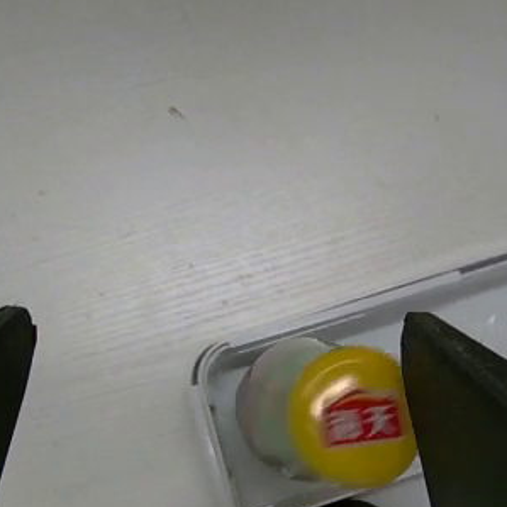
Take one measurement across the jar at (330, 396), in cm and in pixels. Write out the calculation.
Actual span ≈ 3.1 cm
Endpoints: (318, 478), (338, 345)
Apparent span = sqrt((338 - 318)^2 + (478 - 345)^2) = 134 px
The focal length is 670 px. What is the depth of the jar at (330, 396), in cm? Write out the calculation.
Distance = focal length * actual span / apparent span = 670 * 3.1 / 134 = 15.5 cm
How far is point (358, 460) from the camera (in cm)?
15.1
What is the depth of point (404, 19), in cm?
39.7
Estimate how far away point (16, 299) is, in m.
0.360
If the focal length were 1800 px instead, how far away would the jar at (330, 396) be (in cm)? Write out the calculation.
Distance = focal length * actual span / apparent span = 1800 * 3.1 / 134 = 41.6 cm
